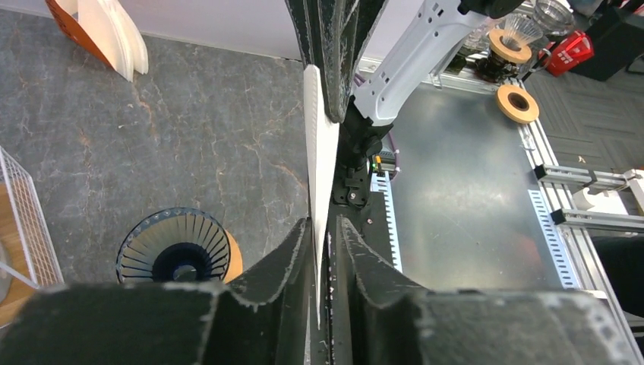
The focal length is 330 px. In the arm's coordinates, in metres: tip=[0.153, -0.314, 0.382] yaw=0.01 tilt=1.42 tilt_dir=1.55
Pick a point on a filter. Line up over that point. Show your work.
Filter: at (321, 152)
Where the gripper would land: (268, 327)
Gap right in the image ≈ -0.005 m (measured in the arm's xy plane; from this camera angle, the point appears right of the landing spot)
Gap up in the image ≈ 0.026 m
Image right, in the arm's axes = (cos(yaw), sin(yaw)) = (cos(0.01), sin(0.01)) = (1.000, 0.010)
Image up, in the arm's axes = (-sin(yaw), cos(yaw)) = (-0.010, 1.000)
Move = gap right · image right + gap up · image up = -0.005 · (1.000, 0.010) + 0.026 · (-0.010, 1.000) = (-0.005, 0.026) m
New position = tip + move = (0.153, -0.314) + (-0.005, 0.026) = (0.148, -0.288) m
Length of the move = √((-0.005)² + 0.026²) = 0.026 m
Already lined up (within 0.02 m)? 0.026 ≥ 0.02, so no
